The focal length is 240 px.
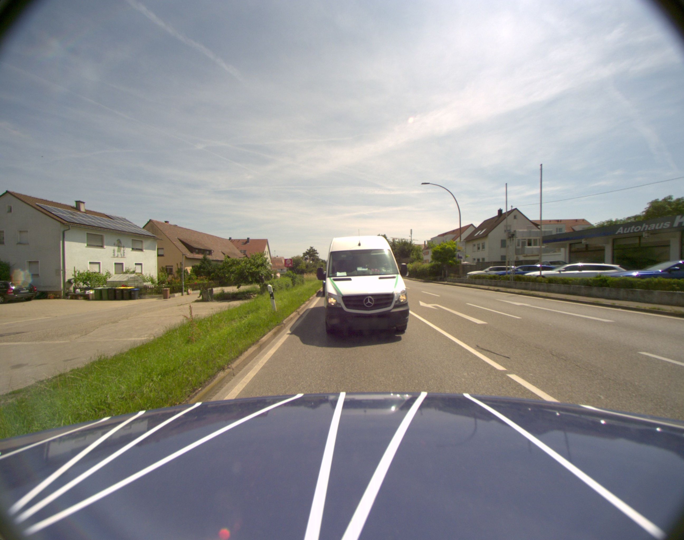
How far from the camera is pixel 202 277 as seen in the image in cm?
3075

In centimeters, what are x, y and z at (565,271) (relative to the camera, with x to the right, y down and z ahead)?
(1316, -4, 1426)

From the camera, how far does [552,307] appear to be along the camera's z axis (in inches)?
378

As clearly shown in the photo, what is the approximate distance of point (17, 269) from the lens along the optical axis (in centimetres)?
2089

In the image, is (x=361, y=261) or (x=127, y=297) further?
(x=127, y=297)

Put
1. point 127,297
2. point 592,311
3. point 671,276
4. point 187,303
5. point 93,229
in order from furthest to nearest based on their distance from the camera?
point 93,229 → point 127,297 → point 187,303 → point 671,276 → point 592,311

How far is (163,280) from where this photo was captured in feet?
103

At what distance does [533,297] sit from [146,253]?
38.4 metres

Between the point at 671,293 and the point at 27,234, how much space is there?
40802 millimetres

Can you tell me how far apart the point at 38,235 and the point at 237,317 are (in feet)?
83.0

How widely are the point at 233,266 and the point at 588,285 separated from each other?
21.0 meters

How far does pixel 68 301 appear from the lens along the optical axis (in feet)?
65.5

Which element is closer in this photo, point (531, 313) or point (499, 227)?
point (531, 313)

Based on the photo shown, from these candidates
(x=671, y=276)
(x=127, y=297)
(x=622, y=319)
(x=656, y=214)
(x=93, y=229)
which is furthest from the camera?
(x=656, y=214)

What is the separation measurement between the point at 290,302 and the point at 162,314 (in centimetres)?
809

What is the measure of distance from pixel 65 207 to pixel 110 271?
7.59 m

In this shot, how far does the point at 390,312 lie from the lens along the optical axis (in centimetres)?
504

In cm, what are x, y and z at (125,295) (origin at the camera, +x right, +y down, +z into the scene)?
(-1850, 195, 2036)

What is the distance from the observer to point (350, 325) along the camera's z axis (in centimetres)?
495

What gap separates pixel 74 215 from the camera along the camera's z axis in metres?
23.6

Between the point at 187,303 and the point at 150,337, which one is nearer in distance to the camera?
the point at 150,337

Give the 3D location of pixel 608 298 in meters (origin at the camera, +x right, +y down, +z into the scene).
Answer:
(10.58, 1.03, 9.58)

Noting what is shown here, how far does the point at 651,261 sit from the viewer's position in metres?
24.5
